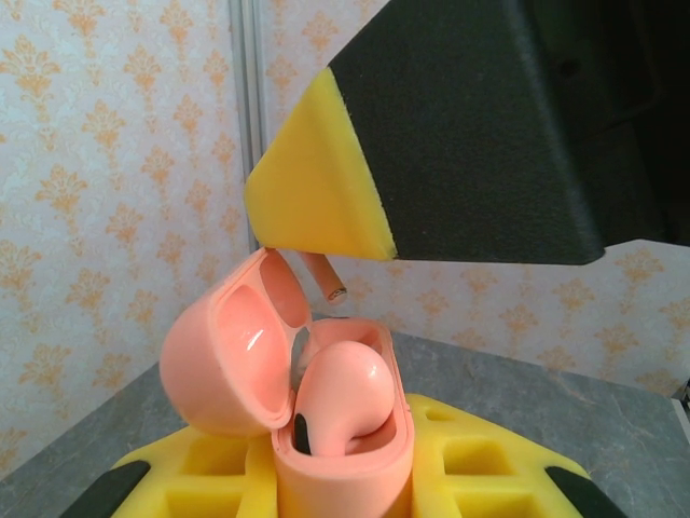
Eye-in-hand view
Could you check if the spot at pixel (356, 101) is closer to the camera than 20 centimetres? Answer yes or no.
yes
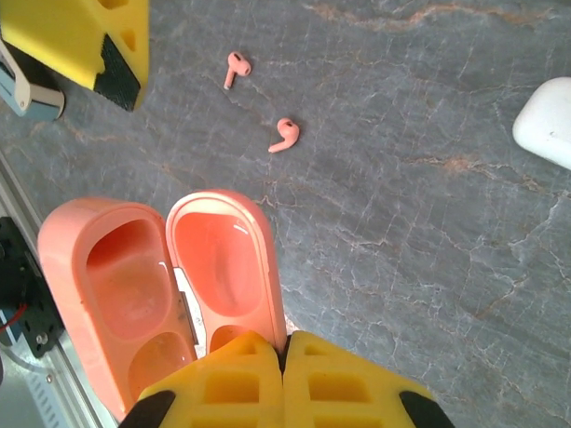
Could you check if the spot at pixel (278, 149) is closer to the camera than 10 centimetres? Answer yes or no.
no
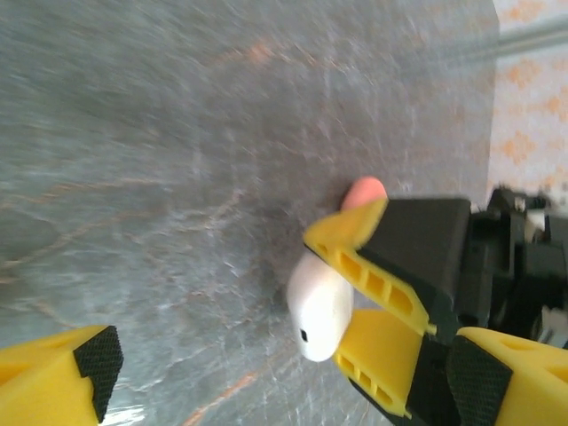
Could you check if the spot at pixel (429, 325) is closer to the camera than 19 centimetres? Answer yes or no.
yes
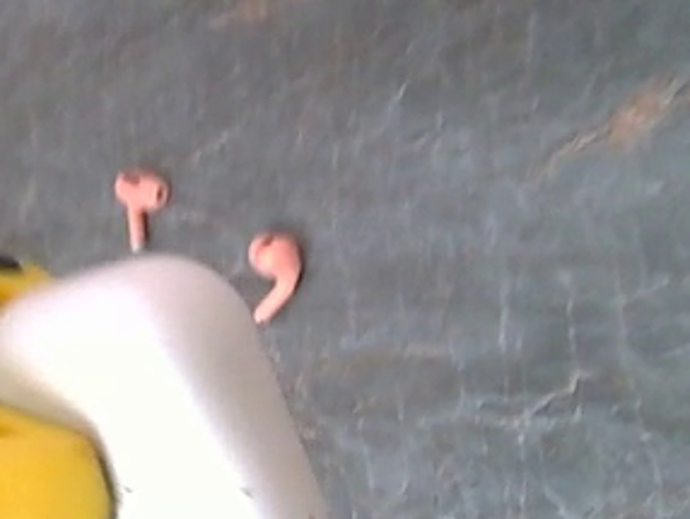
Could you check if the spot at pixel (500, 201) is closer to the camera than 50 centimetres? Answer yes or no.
yes
